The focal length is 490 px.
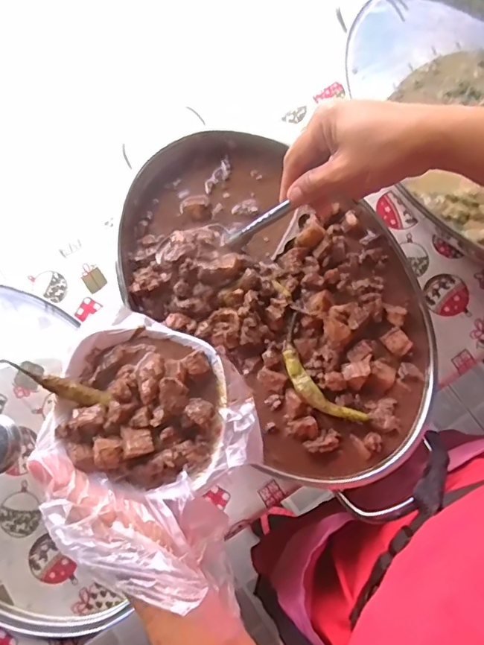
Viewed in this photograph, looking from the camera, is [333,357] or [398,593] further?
[333,357]

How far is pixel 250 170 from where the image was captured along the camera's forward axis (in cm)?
47.2

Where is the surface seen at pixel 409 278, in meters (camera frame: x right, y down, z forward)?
(0.144, -0.038, 0.425)

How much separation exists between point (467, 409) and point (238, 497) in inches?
39.47

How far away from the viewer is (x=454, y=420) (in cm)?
122.8

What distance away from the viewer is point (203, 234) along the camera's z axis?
0.434 m

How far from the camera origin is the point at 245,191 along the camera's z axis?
0.466 meters

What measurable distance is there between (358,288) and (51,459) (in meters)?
0.275

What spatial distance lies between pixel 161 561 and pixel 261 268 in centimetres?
26.2

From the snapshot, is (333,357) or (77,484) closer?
(77,484)

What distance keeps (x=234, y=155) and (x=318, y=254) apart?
130mm

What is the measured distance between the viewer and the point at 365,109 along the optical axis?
329mm

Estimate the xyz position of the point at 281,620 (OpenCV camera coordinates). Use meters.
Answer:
(0.038, 0.284, 0.468)

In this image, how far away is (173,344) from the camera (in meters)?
0.343

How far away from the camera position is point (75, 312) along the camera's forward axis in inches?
18.71

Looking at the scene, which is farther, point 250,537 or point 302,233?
point 250,537

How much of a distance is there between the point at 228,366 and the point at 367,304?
15.1cm

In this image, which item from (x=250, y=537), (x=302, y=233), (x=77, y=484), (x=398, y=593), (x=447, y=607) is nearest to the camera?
(x=447, y=607)

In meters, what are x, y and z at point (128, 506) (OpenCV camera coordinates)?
(-0.066, 0.107, 0.286)

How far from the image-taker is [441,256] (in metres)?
0.480

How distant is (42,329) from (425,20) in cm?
44.7

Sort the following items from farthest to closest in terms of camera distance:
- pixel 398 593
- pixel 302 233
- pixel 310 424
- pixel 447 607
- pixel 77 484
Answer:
pixel 302 233
pixel 310 424
pixel 77 484
pixel 398 593
pixel 447 607

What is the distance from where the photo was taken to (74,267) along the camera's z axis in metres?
0.485
